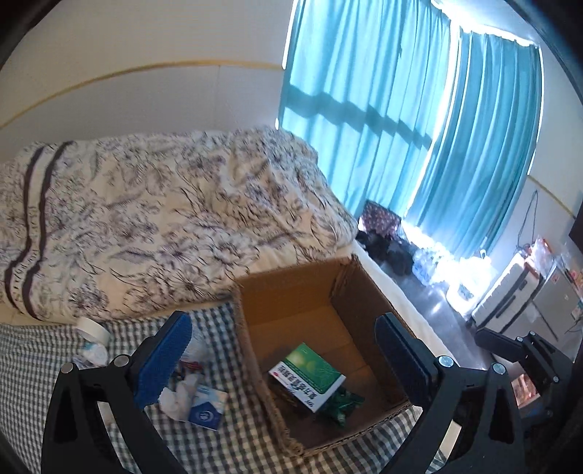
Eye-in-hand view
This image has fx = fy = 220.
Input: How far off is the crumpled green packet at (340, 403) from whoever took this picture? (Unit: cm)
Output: About 29.0 cm
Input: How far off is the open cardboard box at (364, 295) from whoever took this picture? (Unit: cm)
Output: About 37.5 cm
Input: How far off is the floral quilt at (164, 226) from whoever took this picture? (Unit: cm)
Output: About 49.8 cm
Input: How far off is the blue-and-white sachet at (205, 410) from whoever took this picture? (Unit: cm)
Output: About 27.5 cm
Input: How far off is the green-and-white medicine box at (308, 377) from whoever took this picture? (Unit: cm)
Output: About 28.5 cm
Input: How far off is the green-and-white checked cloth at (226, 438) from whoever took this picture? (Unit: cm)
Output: About 25.4 cm
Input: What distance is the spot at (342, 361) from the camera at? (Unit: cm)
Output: About 38.5 cm
